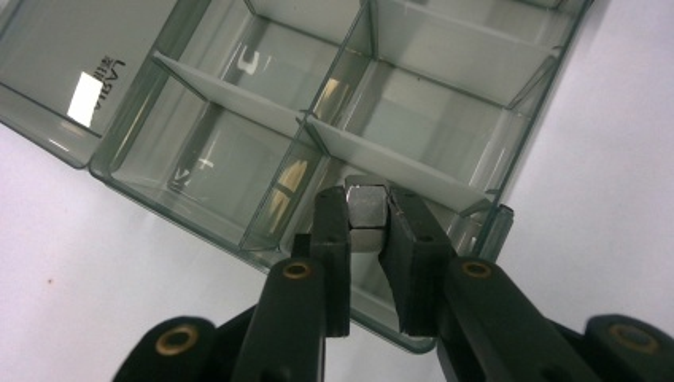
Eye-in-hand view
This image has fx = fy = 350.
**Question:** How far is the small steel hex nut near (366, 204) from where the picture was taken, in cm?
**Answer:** That's 9.7 cm.

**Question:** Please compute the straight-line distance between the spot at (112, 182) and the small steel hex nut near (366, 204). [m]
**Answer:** My estimate is 0.092 m.

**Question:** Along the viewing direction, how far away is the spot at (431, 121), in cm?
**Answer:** Somewhere near 14.6 cm.

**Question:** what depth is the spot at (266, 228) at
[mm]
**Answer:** Maybe 123 mm.

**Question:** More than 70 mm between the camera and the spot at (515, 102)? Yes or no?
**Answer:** Yes

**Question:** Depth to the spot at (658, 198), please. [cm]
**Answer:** About 13.1 cm from the camera.

